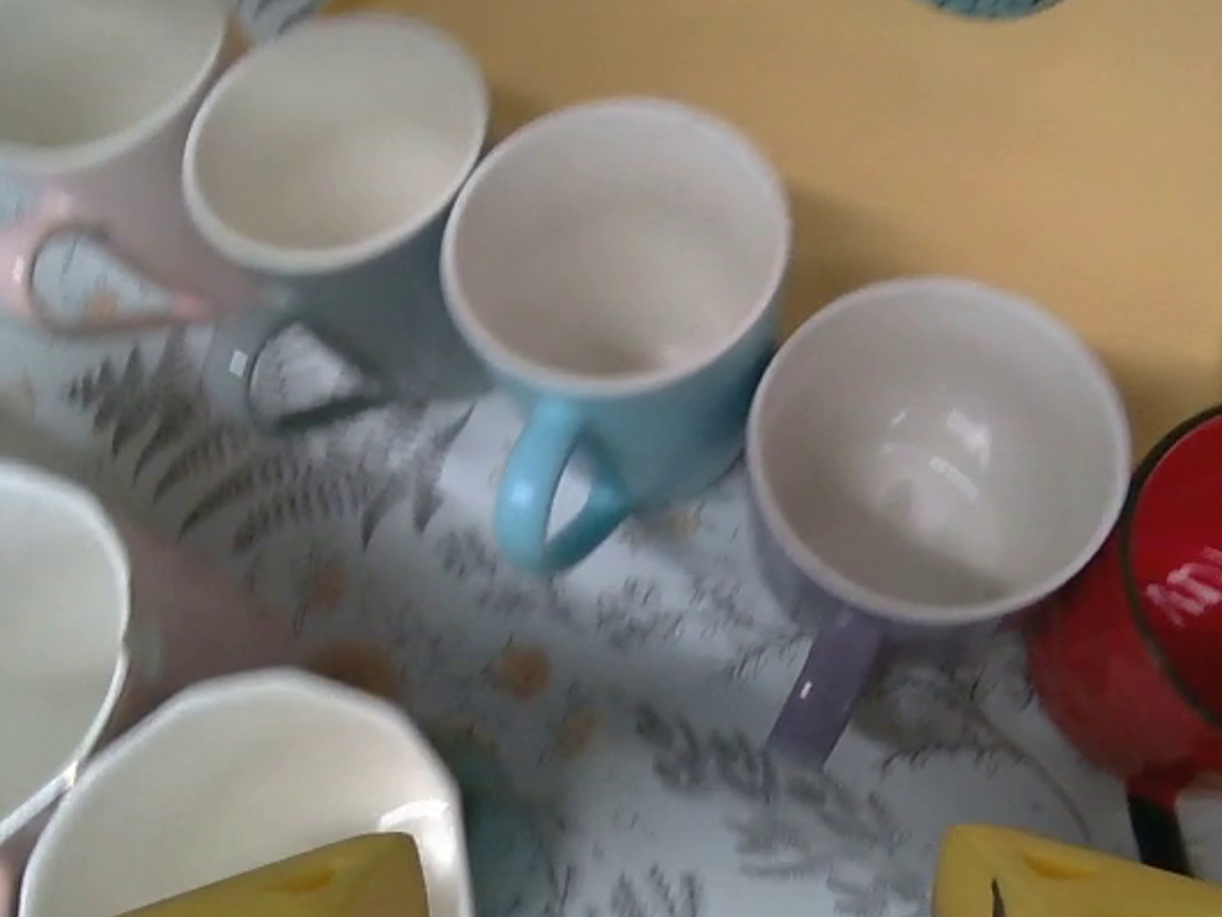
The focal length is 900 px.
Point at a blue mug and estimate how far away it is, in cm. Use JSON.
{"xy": [619, 237], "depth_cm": 25.4}
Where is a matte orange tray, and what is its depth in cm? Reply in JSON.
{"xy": [1099, 157], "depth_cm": 33.1}
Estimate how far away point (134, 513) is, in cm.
31.2
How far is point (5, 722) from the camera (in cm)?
22.9
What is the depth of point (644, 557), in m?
0.293
